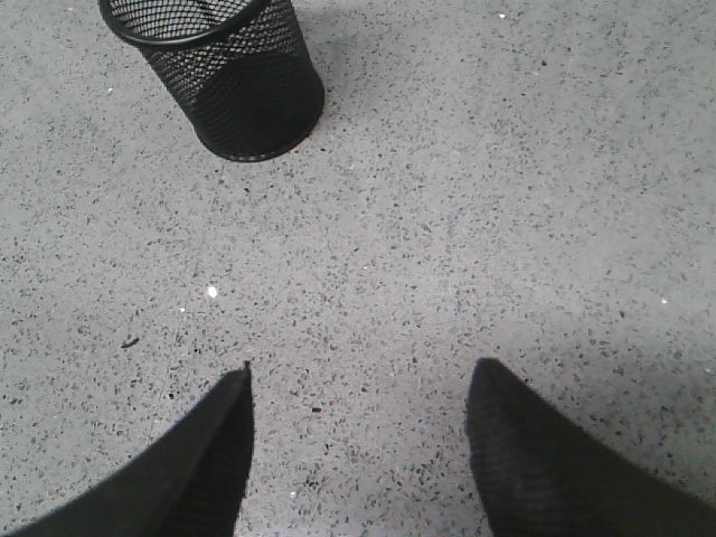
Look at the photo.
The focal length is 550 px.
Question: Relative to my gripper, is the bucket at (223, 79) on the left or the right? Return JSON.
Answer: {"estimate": "left"}

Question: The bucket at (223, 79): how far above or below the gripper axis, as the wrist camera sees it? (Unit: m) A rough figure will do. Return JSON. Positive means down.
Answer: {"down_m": -0.06}

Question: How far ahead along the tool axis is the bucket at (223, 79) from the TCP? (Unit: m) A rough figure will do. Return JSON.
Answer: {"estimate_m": 0.17}

